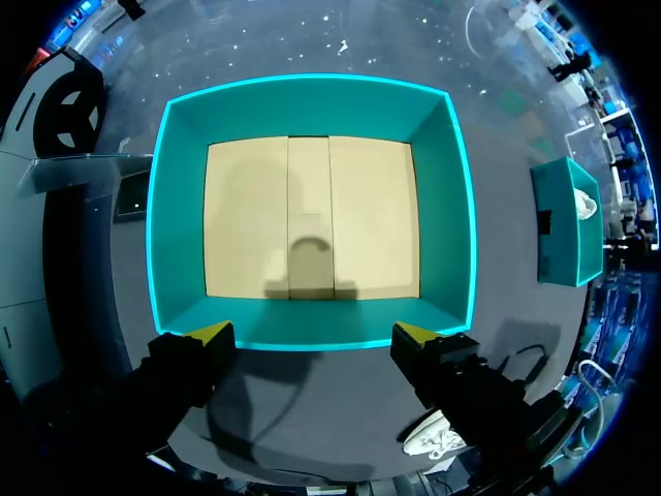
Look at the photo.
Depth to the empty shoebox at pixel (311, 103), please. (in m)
0.245 meters
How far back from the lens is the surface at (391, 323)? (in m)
0.234 meters
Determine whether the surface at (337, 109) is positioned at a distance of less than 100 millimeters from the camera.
no
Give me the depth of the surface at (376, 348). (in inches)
13.4 inches
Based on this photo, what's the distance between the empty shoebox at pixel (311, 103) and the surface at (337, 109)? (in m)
0.037 meters
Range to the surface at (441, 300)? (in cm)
26.6 centimeters
